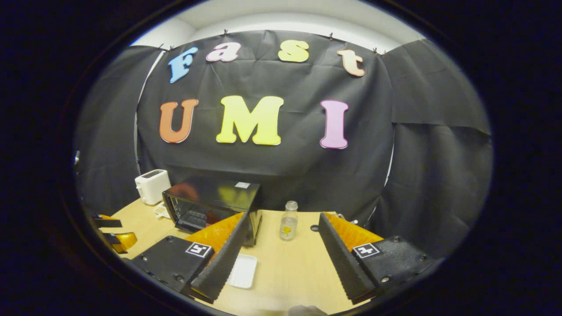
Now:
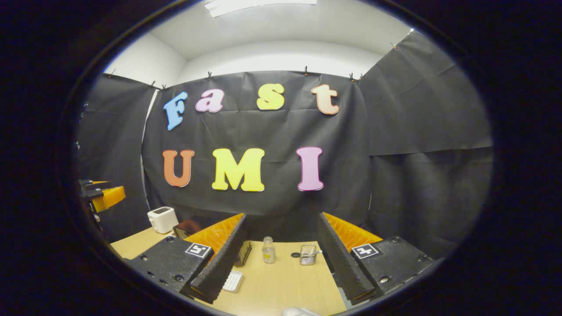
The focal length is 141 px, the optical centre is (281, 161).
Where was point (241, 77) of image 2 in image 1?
[261, 34]
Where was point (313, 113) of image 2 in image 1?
[339, 71]
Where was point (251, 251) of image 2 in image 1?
[262, 223]
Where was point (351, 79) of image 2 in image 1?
[375, 52]
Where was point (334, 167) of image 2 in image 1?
[358, 128]
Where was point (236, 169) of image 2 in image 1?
[248, 118]
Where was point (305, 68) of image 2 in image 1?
[330, 34]
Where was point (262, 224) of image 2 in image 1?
[275, 188]
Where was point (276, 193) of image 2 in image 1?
[294, 149]
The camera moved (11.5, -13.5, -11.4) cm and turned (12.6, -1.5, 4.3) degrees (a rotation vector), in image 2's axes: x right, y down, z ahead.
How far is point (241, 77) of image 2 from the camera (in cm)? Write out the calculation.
Same point in image 1: (261, 34)
Lens distortion: too large to triangulate
Depth ~ 88.1 cm
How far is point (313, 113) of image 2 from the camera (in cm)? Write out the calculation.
Same point in image 1: (339, 71)
Lens distortion: too large to triangulate
Depth ~ 84.9 cm
